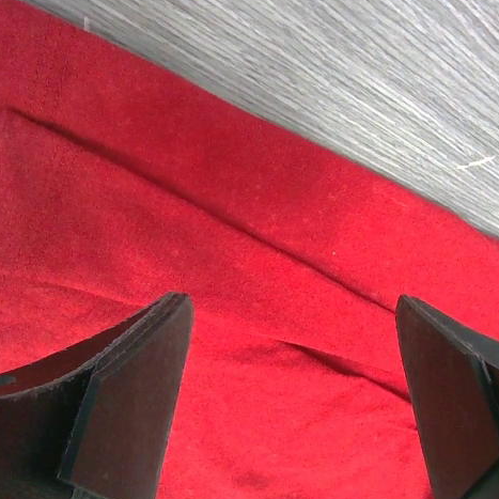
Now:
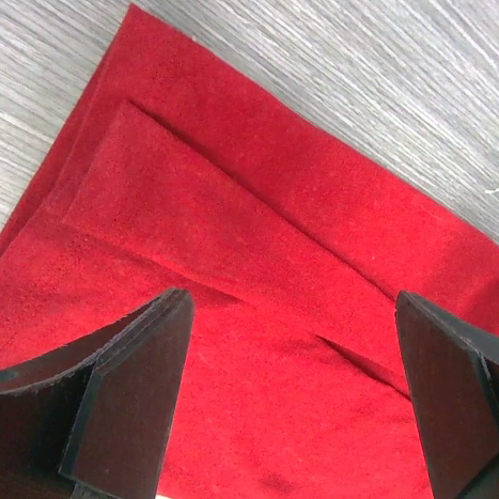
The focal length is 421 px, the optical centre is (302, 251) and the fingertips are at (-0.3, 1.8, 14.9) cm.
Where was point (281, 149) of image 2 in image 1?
[213, 146]
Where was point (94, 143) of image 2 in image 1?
out of view
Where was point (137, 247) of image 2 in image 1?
[53, 279]
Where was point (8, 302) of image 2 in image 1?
out of view
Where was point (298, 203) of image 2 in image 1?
[241, 204]
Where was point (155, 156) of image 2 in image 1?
[57, 173]
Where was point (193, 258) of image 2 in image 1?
[124, 280]
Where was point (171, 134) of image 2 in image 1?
[73, 144]
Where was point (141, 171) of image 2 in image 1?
[42, 193]
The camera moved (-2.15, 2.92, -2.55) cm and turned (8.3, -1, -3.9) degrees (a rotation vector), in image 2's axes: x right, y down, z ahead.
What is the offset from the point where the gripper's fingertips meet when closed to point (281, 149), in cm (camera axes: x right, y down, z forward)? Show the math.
Match in image 1: (213, 146)
Lens distortion: small
Corrected for the turn = (213, 146) rotated by (-8.3, 1, 3.9) degrees = (228, 204)
Shift in y = 204 - 149 = 55 px
Pixels from centre = 204 - 251 = -47 px
Depth = (focal length × move down - pixels from centre × move ahead) / shift = (421 × 2.92 - (-47) × (-2.55)) / 55 = (1229.32 - 119.85) / 55 = 1109.47 / 55 = 20.2 cm
Right of the camera = (x - centre x) × depth / focal length = (281 - 302) × 20.2 / 421 = -1.0 cm
Down from the camera = (y - centre y) × depth / focal length = (149 - 251) × 20.2 / 421 = -4.9 cm
Offset = (right, down, depth) - fingertips = (-1.0, -4.9, 20.2) - (-0.3, 1.8, 14.9) = (-0.7, -6.7, 5.3) cm
Between the fingers? no
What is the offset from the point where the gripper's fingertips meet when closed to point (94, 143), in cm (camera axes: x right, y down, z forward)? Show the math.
Match in image 1: out of view, so can't triangulate
Depth by eye ≈ 17.3 cm
Right of the camera = (x - centre x) × depth / focal length = (94 - 302) × 17.3 / 421 = -8.5 cm
Down from the camera = (y - centre y) × depth / focal length = (143 - 251) × 17.3 / 421 = -4.4 cm
Offset = (right, down, depth) - fingertips = (-8.5, -4.4, 17.3) - (-0.3, 1.8, 14.9) = (-8.2, -6.2, 2.4) cm
Between the fingers? no
